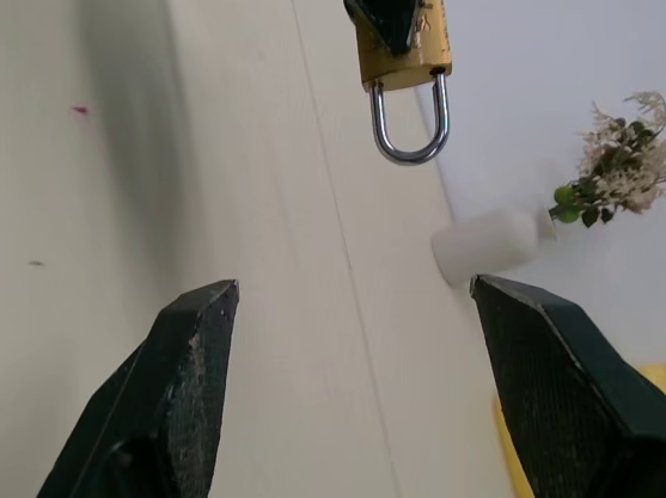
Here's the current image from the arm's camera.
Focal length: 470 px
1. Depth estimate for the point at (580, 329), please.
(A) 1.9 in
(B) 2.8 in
(B) 2.8 in
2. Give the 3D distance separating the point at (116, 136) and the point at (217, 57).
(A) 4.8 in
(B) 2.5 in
(A) 4.8 in
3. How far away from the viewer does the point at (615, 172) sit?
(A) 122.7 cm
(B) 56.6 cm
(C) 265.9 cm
(B) 56.6 cm
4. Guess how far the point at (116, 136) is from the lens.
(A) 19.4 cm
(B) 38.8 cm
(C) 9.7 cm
(A) 19.4 cm
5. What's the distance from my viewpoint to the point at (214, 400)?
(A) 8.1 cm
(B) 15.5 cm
(A) 8.1 cm
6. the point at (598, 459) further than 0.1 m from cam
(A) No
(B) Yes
(A) No
